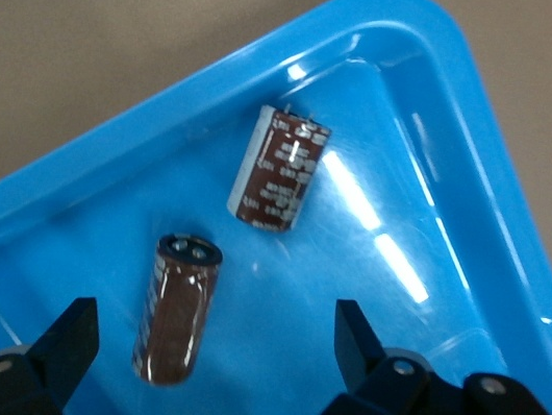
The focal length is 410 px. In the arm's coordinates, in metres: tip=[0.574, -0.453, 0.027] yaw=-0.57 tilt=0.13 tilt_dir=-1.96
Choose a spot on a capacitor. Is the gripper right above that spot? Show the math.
Capacitor: pixel (177, 307)
Where the gripper would land: (218, 285)
Gap right in the picture ≈ -0.016 m
Gap up in the picture ≈ 0.006 m (measured in the arm's xy plane; from this camera angle, the point appears below the landing spot)
Picture right, in the arm's axes = (cos(yaw), sin(yaw)) = (cos(-0.57), sin(-0.57)) = (0.842, -0.540)
Picture up, in the arm's axes = (-sin(yaw), cos(yaw)) = (0.540, 0.842)
Move = gap right × picture right + gap up × picture up = -0.016 × (0.842, -0.540) + 0.006 × (0.540, 0.842) = (-0.010, 0.014) m
New position = tip + move = (0.574, -0.453) + (-0.010, 0.014) = (0.564, -0.439) m
Length of the move = √((-0.010)² + 0.014²) = 0.017 m
Lined up (within 0.02 m)? 0.017 < 0.02, so yes
